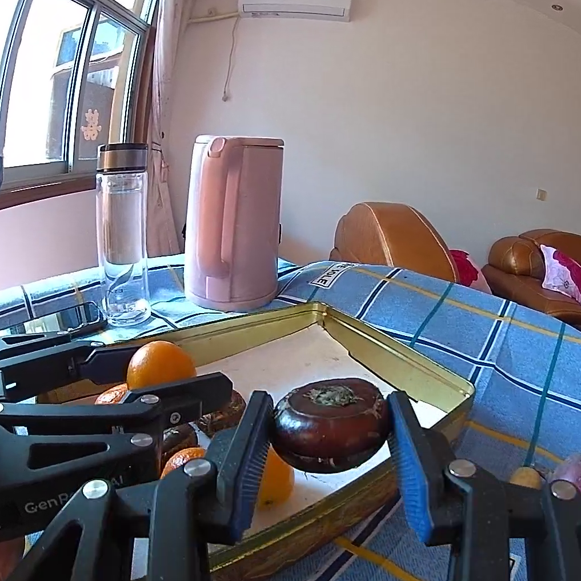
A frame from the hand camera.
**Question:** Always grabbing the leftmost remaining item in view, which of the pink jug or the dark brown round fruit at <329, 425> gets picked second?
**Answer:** the dark brown round fruit

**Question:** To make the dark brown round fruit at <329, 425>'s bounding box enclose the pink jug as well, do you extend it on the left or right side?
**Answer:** left

